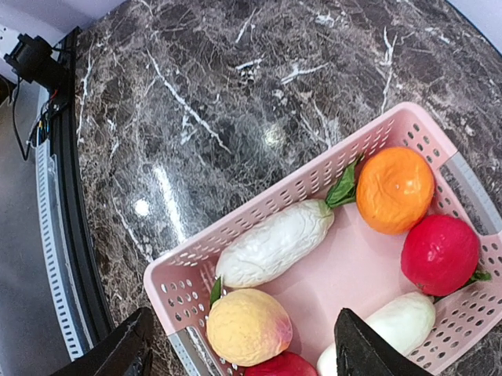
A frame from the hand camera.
Would a robot be mistaken if it reported that the orange ball appears left of the green leaf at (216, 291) in the camera image?
[A] no
[B] yes
[B] yes
Mirror this picture across its vertical midline: is the orange ball now left or right of centre?
[A] left
[B] right
[A] left
